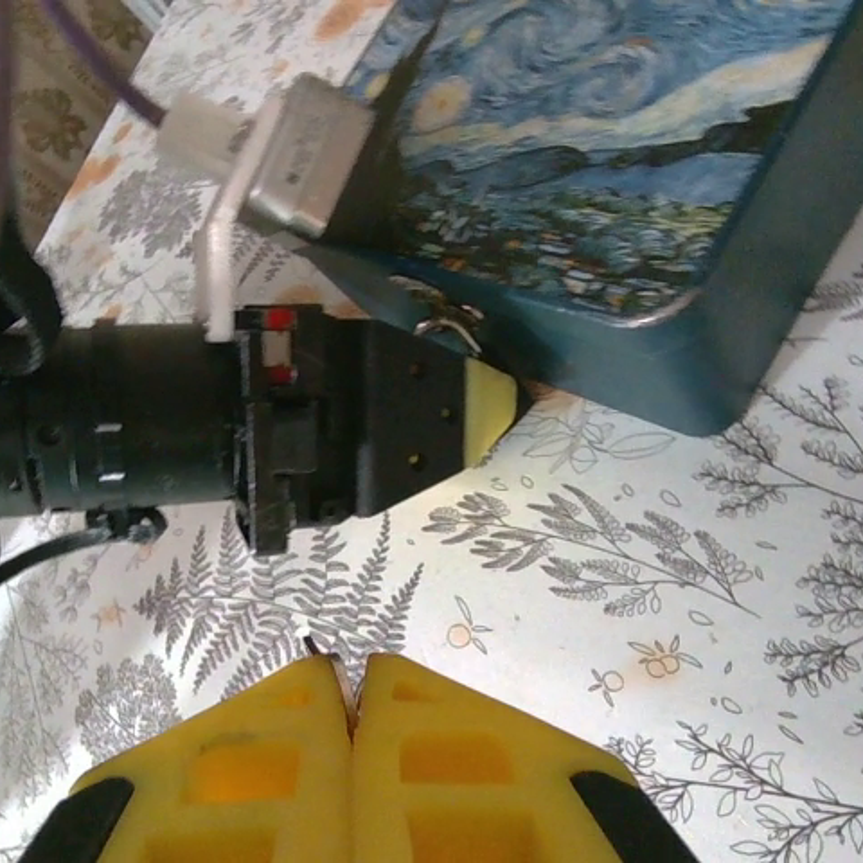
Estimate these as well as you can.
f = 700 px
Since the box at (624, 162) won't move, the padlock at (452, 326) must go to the right in the image to meet it.
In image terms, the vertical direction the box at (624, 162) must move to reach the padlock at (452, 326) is down.
